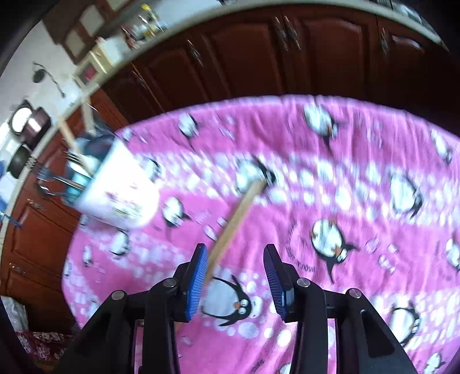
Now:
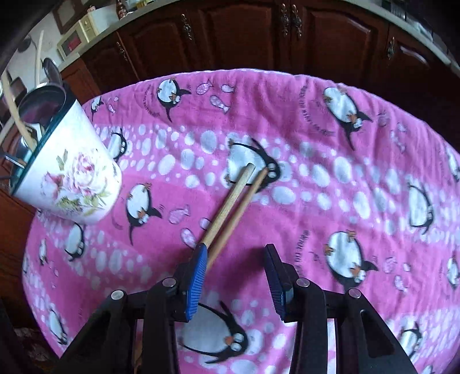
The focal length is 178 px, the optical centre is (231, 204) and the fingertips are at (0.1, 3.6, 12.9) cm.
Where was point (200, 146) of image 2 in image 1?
[216, 166]
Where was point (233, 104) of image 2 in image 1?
[237, 132]
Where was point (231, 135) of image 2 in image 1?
[238, 155]
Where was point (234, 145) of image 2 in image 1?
[240, 163]
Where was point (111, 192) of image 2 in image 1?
[151, 204]
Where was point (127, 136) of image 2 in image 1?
[159, 161]
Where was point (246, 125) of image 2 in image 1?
[248, 146]
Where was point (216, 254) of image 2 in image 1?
[228, 243]
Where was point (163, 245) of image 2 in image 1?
[193, 239]
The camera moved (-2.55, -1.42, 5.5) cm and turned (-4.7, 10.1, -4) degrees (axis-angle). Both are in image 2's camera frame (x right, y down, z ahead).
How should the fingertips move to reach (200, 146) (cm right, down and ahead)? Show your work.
Same point in image 1: (216, 166)
Lens distortion: too large to triangulate
Estimated depth ≈ 17.3 cm
Right of the camera ≈ -3.2 cm
Down from the camera ≈ -5.9 cm
From the fingertips = (right, down, depth) - fingertips = (-3.2, -5.9, 17.3) - (0.1, 3.6, 12.9) = (-3.3, -9.5, 4.4) cm
Between the fingers? no
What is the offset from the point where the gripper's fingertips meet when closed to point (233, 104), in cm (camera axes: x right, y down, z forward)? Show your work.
Same point in image 1: (237, 132)
Lens distortion: large, but it mostly cancels out here
Without the rotation = (237, 132) rotated by (4.7, -10.1, 4) degrees = (211, 113)
Disparity in x = 211 - 233 = -22 px
Pixels from centre = 211 - 231 = -20 px
Depth = (focal length × move right - pixels from centre × move ahead) / disparity = (178 × (-2.55) - (-20) × 5.5) / (-22) = (-453.9 - (-110)) / (-22) = -343.9 / (-22) = 15.6 cm
Right of the camera ≈ 0.2 cm
Down from the camera ≈ -9.8 cm
From the fingertips = (right, down, depth) - fingertips = (0.2, -9.8, 15.6) - (0.1, 3.6, 12.9) = (0.1, -13.4, 2.7) cm
Between the fingers? no
